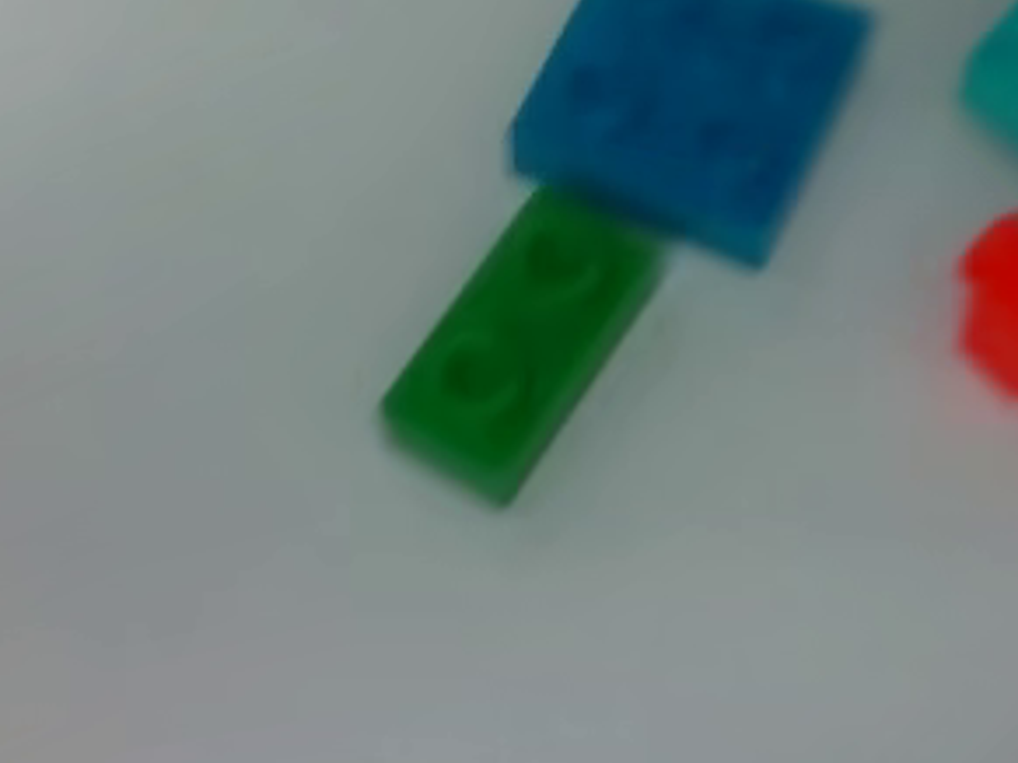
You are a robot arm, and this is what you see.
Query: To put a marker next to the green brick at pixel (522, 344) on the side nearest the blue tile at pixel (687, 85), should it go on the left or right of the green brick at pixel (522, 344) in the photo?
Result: right
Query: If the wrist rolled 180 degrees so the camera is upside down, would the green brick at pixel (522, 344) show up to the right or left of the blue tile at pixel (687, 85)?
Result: right
